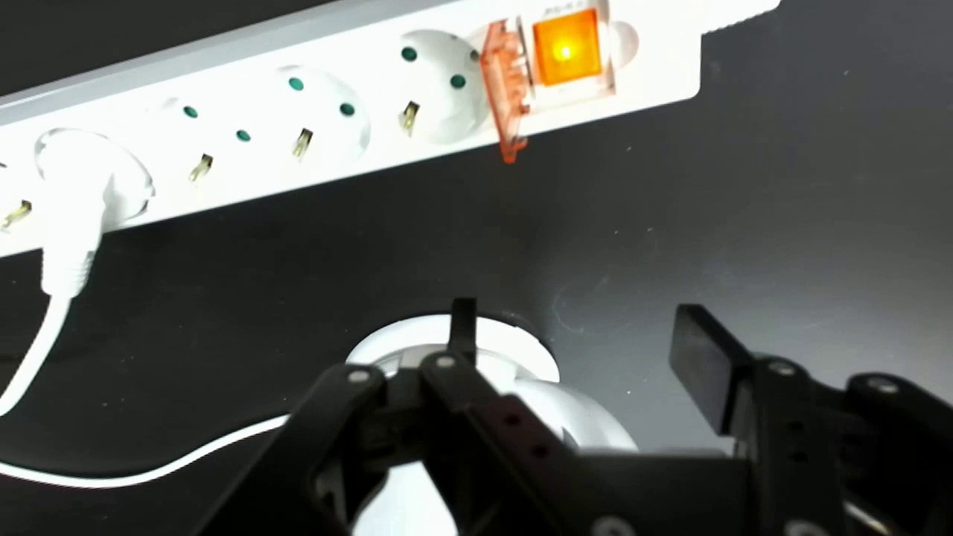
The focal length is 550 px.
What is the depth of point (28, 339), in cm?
31.4
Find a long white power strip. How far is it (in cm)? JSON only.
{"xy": [266, 110], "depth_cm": 19.1}
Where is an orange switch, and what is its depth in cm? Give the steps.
Position in the image: (567, 34)
Edges: (536, 56), (598, 40)
Size in the image = √((598 − 536)² + (56 − 40)²) = 64 px
Actual size ≈ 2.0 cm
Depth = focal length × actual size ÷ size in the image = 550 × 2.0 ÷ 64 = 17.2 cm
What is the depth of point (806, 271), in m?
0.29
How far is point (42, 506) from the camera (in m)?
0.46
